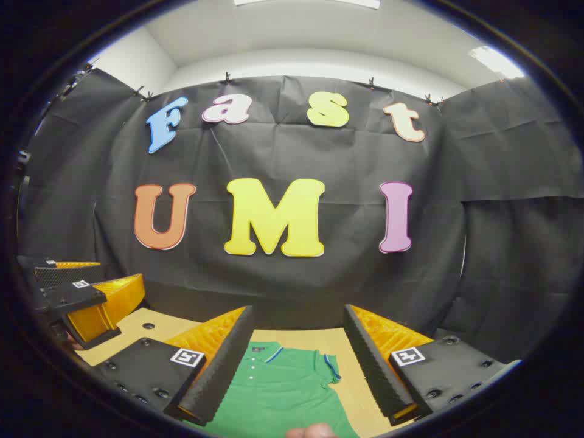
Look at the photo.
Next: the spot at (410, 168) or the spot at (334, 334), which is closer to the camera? The spot at (334, 334).
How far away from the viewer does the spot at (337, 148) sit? 0.732 m.
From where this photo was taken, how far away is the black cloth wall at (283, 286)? 0.642 m.
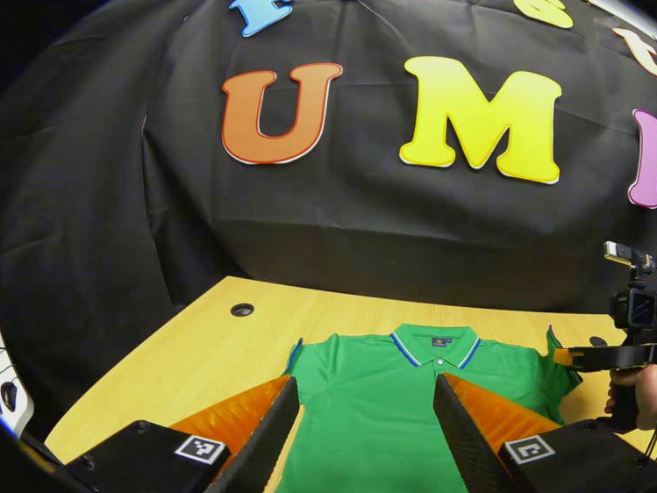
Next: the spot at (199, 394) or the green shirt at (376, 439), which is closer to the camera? The green shirt at (376, 439).
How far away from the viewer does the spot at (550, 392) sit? 0.263 m.
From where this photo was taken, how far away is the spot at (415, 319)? 0.544 m.
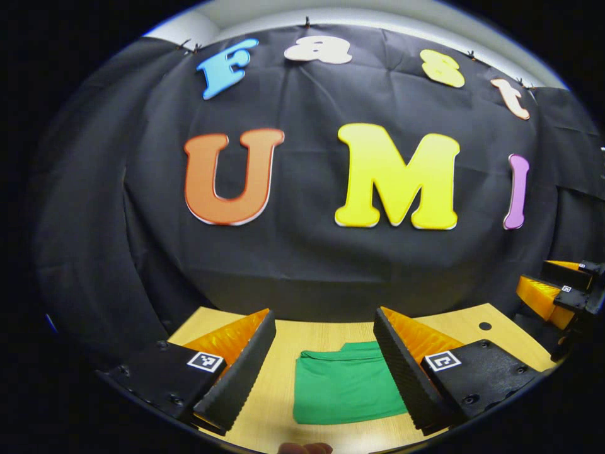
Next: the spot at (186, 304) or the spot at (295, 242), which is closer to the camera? The spot at (295, 242).
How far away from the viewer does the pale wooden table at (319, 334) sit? 0.478 m.
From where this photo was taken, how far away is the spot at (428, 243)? 0.448 m.
